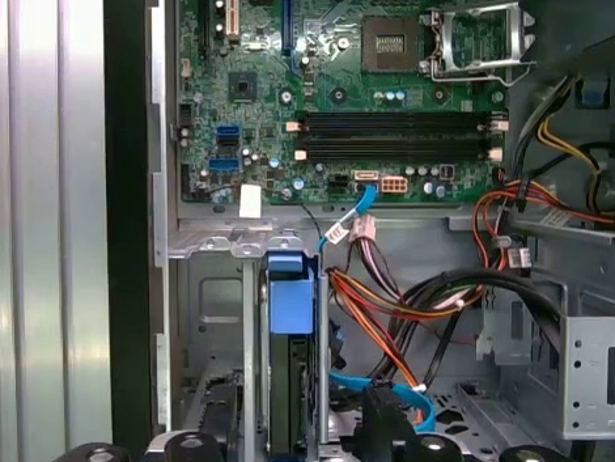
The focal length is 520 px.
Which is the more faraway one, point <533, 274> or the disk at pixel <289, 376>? Point <533, 274>
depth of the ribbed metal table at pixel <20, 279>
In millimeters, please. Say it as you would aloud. Four hundred seven millimetres
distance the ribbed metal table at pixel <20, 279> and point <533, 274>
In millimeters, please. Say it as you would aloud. Three hundred ninety millimetres
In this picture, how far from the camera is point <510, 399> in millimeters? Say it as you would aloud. Four hundred six millimetres
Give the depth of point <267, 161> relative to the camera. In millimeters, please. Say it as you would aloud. Three hundred ninety-three millimetres
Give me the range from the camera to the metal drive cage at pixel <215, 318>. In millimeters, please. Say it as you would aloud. Four hundred seventeen millimetres
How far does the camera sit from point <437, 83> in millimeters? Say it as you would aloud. Three hundred ninety-seven millimetres
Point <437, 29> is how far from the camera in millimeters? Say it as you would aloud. Three hundred eighty-eight millimetres
